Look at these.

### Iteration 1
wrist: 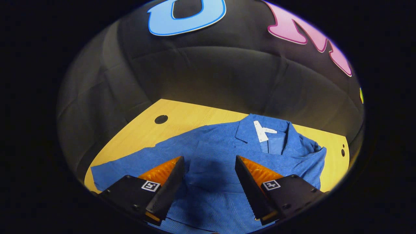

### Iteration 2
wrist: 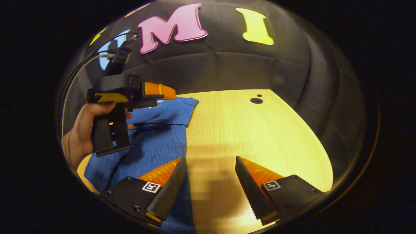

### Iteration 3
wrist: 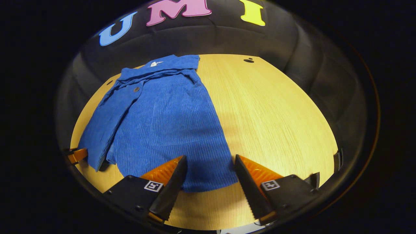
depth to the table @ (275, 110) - 21 centimetres
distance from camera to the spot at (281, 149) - 15 centimetres
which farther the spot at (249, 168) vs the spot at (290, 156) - the spot at (290, 156)
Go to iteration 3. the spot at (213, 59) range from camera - 44 centimetres
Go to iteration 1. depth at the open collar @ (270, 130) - 29 centimetres
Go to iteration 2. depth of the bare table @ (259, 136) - 24 centimetres
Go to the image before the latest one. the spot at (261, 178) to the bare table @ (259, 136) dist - 18 centimetres
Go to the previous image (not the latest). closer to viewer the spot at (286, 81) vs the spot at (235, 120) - the spot at (235, 120)
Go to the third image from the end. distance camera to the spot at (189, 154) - 24 centimetres
